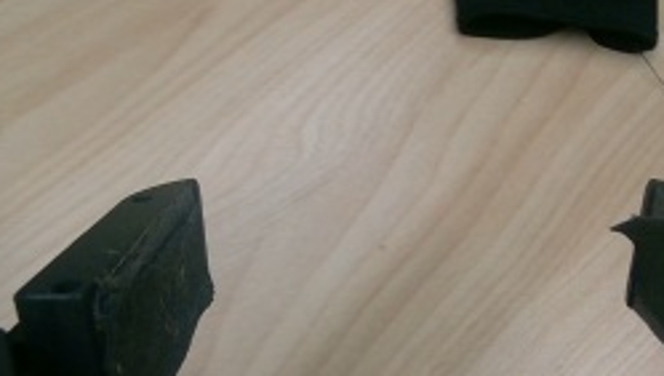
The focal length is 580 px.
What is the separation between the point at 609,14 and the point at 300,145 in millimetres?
150

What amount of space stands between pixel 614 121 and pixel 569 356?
0.11 meters

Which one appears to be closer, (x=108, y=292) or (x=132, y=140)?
(x=108, y=292)

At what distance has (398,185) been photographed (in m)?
0.22

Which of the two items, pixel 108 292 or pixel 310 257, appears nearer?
pixel 108 292

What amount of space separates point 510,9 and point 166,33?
14.6 centimetres

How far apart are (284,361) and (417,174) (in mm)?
86

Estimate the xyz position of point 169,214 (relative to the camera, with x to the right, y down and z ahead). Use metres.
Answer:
(-0.025, 0.004, 0.091)

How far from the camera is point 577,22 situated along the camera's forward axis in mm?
249

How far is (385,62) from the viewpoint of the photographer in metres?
0.25

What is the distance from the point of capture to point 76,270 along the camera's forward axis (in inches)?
2.88

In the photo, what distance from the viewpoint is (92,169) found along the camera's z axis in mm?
218

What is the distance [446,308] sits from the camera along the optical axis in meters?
0.20

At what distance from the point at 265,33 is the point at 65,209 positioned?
0.351 ft

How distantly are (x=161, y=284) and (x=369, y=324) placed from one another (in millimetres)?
121

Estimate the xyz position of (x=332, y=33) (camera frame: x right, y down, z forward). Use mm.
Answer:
(1, -66, 255)

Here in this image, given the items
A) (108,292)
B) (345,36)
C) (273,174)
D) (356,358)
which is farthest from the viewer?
(345,36)

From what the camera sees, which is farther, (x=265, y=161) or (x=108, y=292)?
(x=265, y=161)

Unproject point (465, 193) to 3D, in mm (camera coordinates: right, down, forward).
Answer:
(52, 2, 220)

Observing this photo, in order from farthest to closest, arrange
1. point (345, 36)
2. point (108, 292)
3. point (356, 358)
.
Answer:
1. point (345, 36)
2. point (356, 358)
3. point (108, 292)

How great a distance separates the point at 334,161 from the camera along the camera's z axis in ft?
0.74

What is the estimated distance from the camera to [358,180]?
0.22 metres

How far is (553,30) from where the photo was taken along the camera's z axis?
26.0cm
